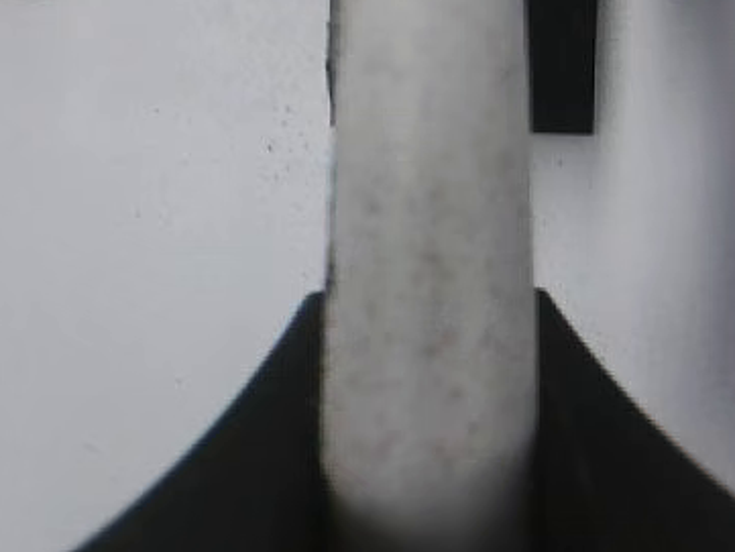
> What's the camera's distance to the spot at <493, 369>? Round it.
That's 9 centimeters.
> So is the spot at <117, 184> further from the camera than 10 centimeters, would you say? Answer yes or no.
yes
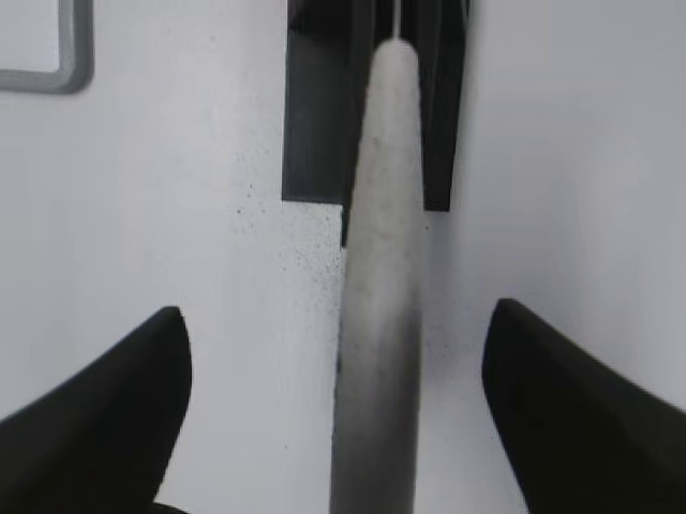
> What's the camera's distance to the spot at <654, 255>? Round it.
That's 25 centimeters.
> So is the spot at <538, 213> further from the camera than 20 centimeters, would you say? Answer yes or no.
yes
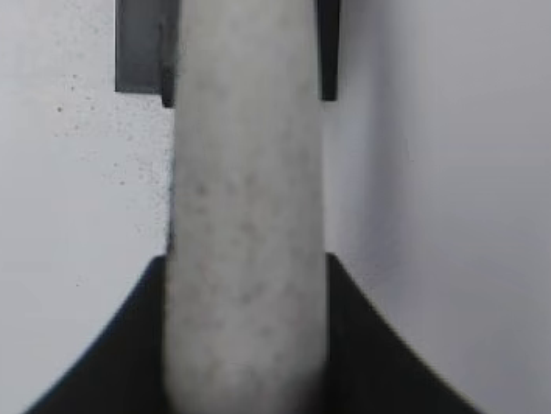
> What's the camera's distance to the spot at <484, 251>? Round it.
That's 29 centimeters.
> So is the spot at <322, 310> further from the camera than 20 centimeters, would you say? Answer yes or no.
no
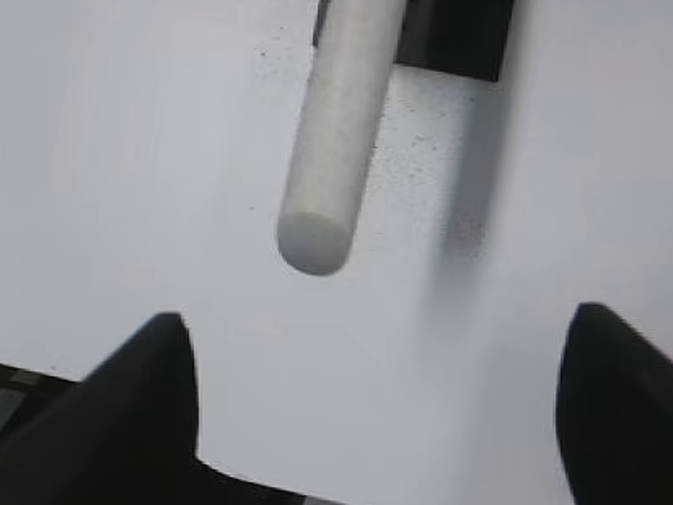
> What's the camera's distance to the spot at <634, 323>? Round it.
That's 32 centimeters.
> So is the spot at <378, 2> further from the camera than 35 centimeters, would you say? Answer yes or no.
no
